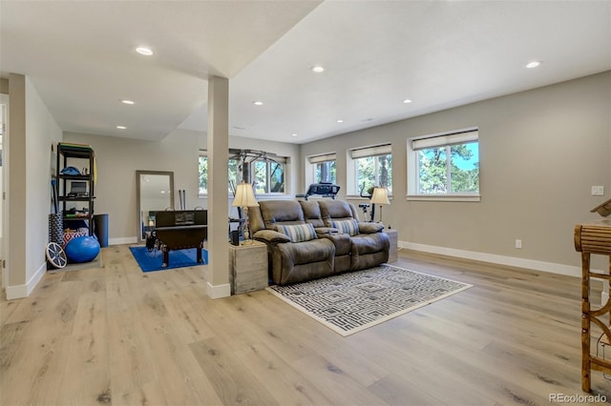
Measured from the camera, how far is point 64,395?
1.54 m

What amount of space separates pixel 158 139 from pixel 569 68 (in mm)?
7020

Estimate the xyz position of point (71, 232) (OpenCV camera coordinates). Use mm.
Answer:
(-3863, 480, 4797)

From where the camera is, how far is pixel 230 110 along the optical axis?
203 inches

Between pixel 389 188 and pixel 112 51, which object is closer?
pixel 112 51

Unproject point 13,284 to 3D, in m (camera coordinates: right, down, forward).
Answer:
(-3.01, 0.84, 3.00)

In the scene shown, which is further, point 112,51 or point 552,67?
point 552,67

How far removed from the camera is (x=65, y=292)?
3.20 meters

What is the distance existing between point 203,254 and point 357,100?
3.77 metres

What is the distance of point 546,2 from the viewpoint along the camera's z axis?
2.24m

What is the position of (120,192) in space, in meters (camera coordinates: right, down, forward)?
(-3.99, -0.22, 6.29)

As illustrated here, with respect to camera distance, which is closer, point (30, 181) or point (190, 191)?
point (30, 181)

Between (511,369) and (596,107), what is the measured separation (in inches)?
145

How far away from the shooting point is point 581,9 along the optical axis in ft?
7.59

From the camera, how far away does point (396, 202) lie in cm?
592

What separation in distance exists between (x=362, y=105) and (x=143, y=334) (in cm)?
428

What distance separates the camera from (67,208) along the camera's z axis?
19.0 feet

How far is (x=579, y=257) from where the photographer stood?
3789 mm

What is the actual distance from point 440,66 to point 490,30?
2.43 ft

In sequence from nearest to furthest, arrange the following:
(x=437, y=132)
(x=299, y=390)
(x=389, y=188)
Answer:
(x=299, y=390)
(x=437, y=132)
(x=389, y=188)

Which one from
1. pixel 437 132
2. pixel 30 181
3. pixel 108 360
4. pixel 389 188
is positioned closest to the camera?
pixel 108 360

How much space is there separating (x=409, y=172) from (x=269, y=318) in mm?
4251

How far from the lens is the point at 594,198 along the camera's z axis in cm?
364
